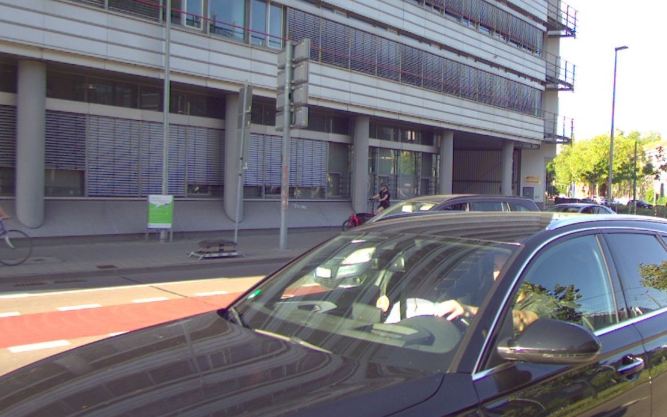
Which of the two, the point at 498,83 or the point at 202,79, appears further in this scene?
the point at 498,83

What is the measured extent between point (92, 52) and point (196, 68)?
293cm

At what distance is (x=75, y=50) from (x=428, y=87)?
14528mm

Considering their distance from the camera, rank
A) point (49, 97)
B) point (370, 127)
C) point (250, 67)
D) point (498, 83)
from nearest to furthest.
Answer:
point (49, 97)
point (250, 67)
point (370, 127)
point (498, 83)

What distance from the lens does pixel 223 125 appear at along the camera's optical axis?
19.2 meters

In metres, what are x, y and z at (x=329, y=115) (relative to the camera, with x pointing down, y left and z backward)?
(-3.44, 0.13, -22.82)

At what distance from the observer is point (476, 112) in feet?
91.5

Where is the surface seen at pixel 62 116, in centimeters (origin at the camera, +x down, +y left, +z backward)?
(-229, 702, -1582)

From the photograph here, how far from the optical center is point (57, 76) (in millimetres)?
15853

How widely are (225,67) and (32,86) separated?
528 cm

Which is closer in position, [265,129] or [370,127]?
[265,129]

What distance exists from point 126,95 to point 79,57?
2.27 meters

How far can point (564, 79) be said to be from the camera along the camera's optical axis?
1399 inches

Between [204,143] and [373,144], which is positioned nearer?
[204,143]

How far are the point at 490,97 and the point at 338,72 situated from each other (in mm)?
10887

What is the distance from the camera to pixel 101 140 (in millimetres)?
16570

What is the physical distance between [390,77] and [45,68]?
12365 millimetres

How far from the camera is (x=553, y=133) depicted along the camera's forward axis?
3458cm

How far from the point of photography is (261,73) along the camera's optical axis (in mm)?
18769

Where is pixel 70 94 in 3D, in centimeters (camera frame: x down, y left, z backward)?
(-291, 694, -1614)

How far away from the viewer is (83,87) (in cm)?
1635

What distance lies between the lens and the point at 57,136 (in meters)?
15.9

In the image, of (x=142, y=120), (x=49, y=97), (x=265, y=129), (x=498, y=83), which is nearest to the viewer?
(x=49, y=97)
